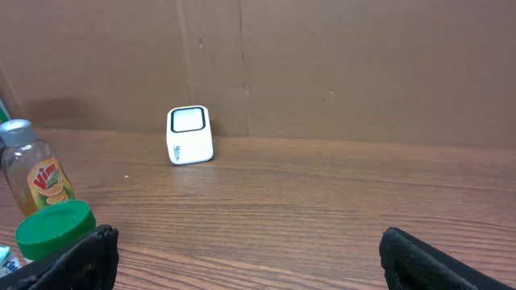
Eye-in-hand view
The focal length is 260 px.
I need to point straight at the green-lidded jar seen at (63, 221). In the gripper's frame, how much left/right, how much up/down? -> left 20.0 cm, down 11.4 cm
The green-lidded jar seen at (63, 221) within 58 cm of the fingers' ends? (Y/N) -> Y
